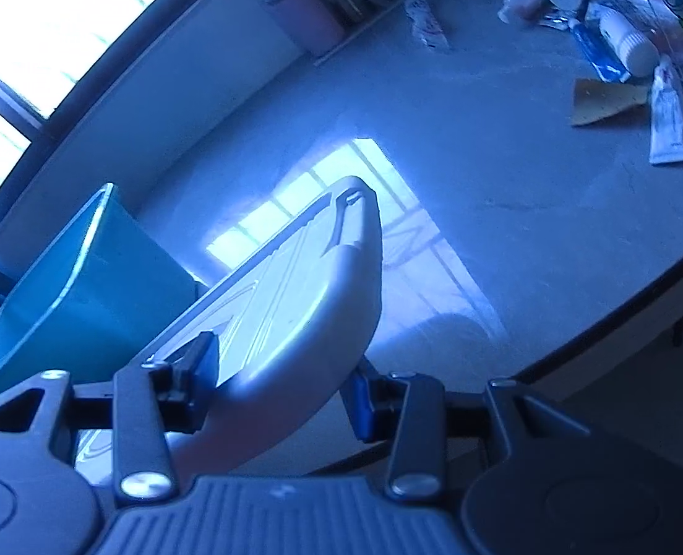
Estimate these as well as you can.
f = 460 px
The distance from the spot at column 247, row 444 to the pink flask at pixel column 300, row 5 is 786 millimeters.
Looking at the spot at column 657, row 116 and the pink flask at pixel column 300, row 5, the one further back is the pink flask at pixel column 300, row 5.
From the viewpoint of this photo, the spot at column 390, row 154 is 457 millimeters away.
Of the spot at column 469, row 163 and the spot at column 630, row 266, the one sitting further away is the spot at column 469, row 163.
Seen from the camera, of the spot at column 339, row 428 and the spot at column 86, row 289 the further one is the spot at column 86, row 289.
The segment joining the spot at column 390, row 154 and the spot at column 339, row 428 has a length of 280 millimeters.
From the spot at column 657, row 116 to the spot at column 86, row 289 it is 486 millimeters.
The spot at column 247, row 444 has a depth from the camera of 119 millimeters.
